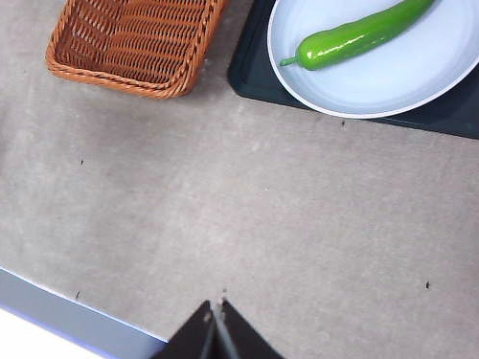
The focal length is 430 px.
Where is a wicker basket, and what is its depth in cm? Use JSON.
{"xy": [138, 47], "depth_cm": 50.8}
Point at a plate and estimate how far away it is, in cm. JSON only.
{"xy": [394, 78], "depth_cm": 39.9}
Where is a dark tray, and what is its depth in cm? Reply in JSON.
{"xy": [477, 109], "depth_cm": 37.1}
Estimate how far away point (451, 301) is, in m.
0.347
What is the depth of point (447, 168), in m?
0.371
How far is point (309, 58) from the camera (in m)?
0.404
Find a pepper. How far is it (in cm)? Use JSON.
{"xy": [330, 47], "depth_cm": 39.6}
